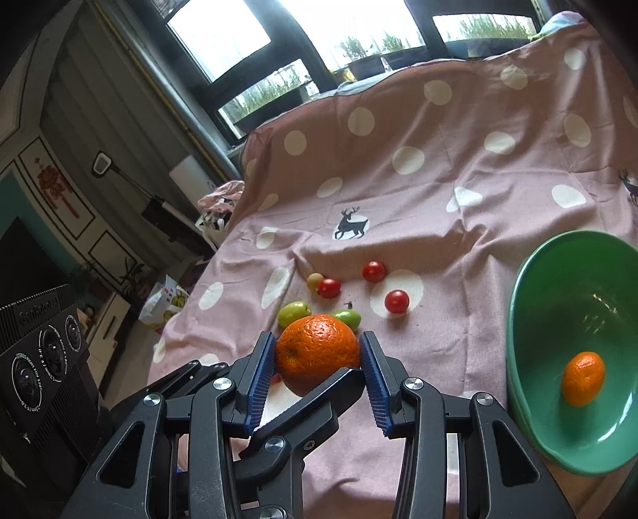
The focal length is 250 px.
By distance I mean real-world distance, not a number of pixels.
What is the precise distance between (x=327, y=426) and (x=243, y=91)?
1.449 m

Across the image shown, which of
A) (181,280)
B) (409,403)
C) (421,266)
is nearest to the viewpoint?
(409,403)

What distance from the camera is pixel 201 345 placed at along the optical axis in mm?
395

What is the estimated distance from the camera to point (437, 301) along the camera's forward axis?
10.03 inches

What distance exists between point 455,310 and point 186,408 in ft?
0.825

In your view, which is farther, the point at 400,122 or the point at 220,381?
the point at 400,122

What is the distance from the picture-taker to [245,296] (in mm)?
426

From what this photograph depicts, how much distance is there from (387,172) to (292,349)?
440mm

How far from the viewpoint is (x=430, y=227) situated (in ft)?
0.954

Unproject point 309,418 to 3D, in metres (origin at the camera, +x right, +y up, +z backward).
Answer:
(-0.003, -0.053, -0.078)

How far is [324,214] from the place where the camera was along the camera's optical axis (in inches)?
19.26

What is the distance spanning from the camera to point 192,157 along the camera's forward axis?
101.6 centimetres

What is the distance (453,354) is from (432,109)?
0.479 metres

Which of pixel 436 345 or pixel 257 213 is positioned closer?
pixel 436 345

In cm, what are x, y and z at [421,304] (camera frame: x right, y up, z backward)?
(11.9, -3.5, -26.4)

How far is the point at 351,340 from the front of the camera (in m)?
0.109

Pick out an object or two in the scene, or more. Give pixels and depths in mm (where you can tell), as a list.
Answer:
- green bowl [530,419]
- pink spotted cloth [439,192]: 364 mm
- small tan fruit [314,280]: 348 mm
- smaller orange [583,378]

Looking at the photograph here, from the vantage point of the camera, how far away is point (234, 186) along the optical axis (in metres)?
0.786
